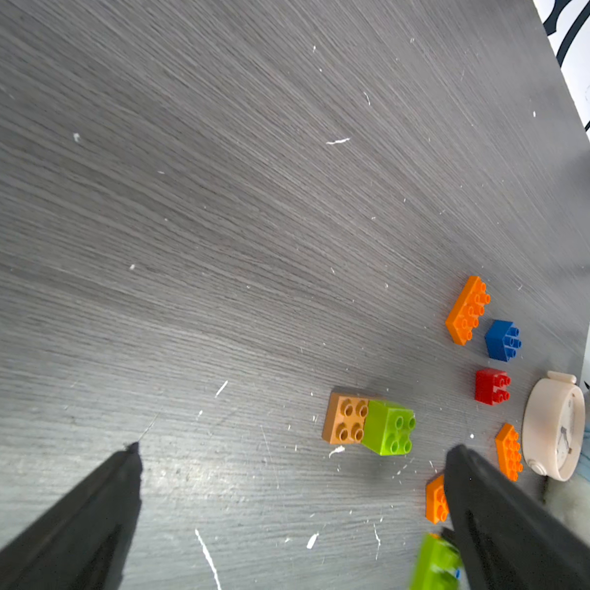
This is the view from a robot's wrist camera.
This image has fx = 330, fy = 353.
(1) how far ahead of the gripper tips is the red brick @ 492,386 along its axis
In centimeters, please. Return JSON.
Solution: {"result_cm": 21}
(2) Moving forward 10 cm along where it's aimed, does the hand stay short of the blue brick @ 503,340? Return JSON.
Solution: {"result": true}
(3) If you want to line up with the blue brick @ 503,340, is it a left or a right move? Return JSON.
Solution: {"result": "right"}
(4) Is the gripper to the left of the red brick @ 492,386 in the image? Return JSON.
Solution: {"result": true}
